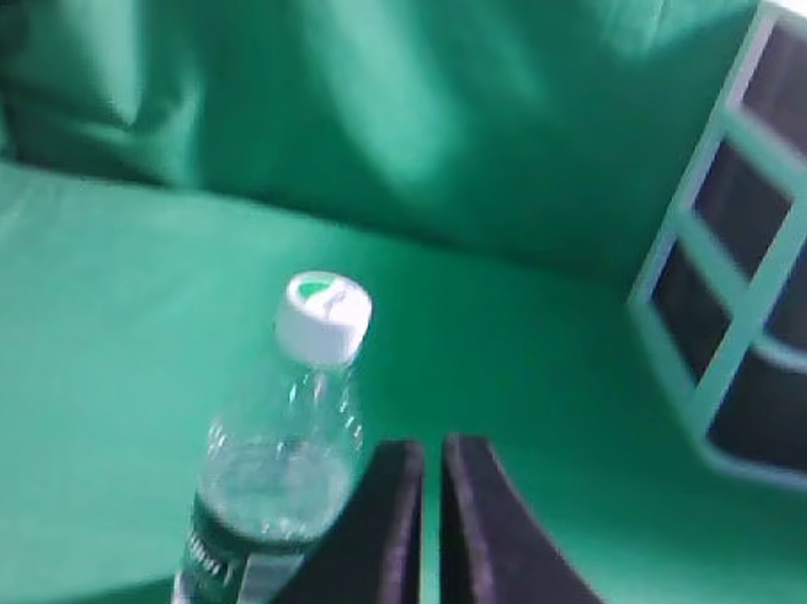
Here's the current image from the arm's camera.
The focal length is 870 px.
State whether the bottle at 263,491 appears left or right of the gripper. left
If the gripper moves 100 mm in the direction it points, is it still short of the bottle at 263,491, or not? yes
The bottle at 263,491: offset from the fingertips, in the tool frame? left 63 mm, down 123 mm and forward 179 mm
